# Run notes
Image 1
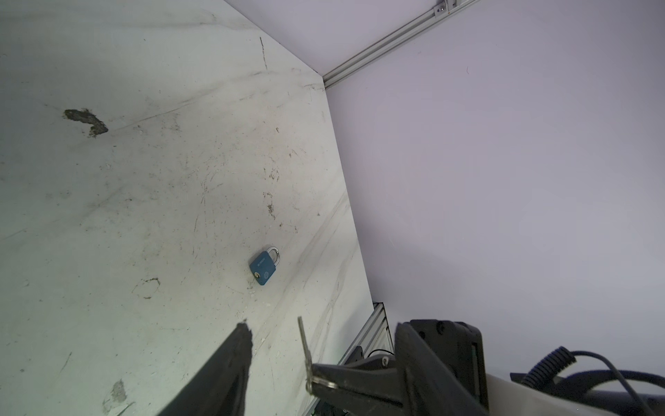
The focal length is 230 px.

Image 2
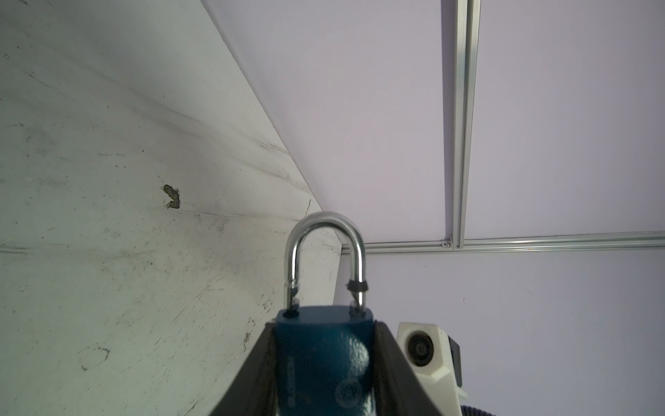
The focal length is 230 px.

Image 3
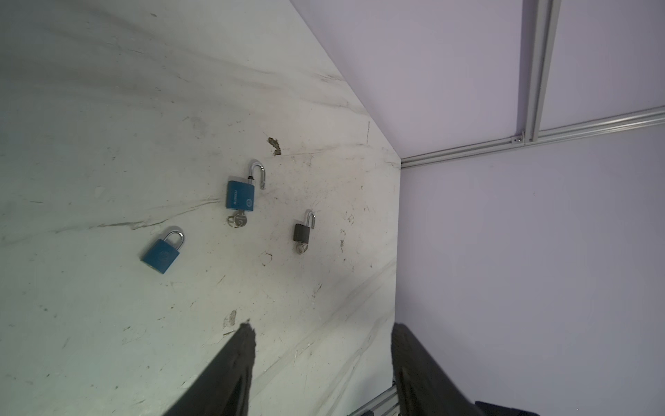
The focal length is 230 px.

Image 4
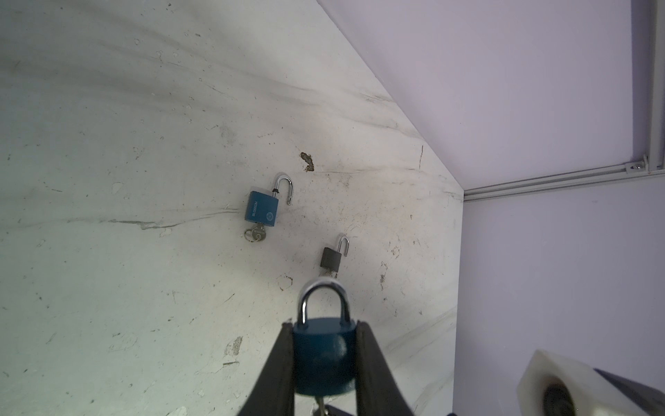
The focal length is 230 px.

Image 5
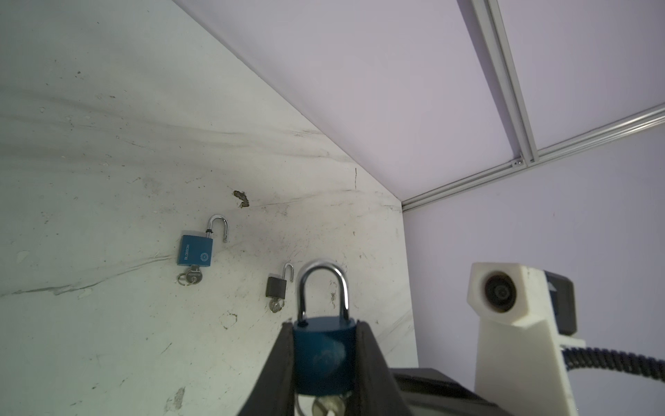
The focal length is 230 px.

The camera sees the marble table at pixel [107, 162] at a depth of 271 mm.
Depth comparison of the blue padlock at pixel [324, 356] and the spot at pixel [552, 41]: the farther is the spot at pixel [552, 41].
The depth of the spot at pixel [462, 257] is 712 mm.
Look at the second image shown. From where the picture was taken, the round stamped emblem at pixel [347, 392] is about 62 mm away.
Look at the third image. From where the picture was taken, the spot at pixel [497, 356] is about 632 mm away.
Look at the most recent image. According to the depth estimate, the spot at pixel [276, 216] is 427 mm from the camera.
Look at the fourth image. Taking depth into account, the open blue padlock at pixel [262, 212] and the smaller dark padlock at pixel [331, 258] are 130 mm apart.
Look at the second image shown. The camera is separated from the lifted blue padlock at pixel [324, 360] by 80 mm.
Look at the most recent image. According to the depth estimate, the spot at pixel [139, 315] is 252 mm from the camera.
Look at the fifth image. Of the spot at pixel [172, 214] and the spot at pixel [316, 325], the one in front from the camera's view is the spot at pixel [316, 325].
